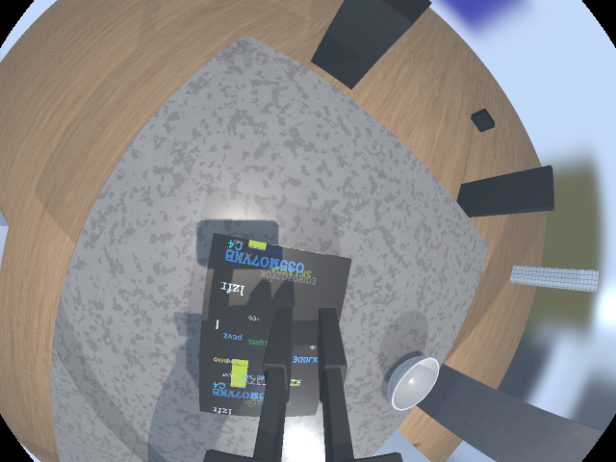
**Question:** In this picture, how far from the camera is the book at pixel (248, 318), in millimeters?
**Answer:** 205 mm.

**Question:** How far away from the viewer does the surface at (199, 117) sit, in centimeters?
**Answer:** 21.8 cm.

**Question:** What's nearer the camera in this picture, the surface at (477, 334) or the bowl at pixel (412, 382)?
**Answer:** The bowl at pixel (412, 382).

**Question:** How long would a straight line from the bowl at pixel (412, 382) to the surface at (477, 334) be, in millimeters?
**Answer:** 2326 mm.

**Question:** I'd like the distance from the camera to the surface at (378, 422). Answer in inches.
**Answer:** 11.2 in.

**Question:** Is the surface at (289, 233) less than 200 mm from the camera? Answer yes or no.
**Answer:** No.

